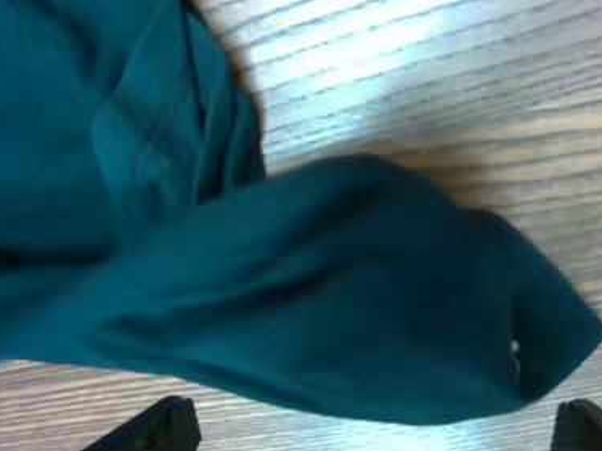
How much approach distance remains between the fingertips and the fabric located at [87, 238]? about 5 inches
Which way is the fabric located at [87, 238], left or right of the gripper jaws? left
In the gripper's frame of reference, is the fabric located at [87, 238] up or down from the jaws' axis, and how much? 1 inch down
